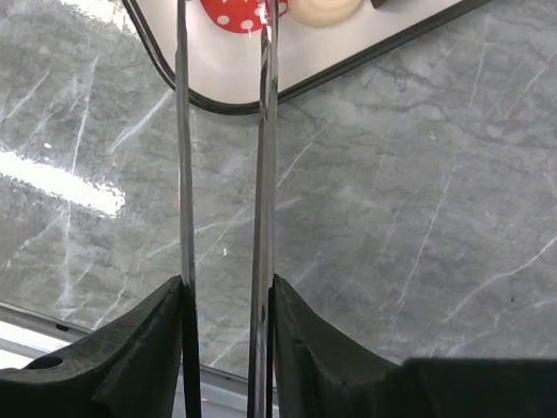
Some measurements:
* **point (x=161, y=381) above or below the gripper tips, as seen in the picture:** Below.
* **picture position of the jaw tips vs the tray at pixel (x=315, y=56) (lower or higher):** Lower.
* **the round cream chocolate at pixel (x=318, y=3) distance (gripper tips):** 151 millimeters.
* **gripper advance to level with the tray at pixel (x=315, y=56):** 127 millimeters.
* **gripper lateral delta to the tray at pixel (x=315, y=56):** Right by 42 millimeters.
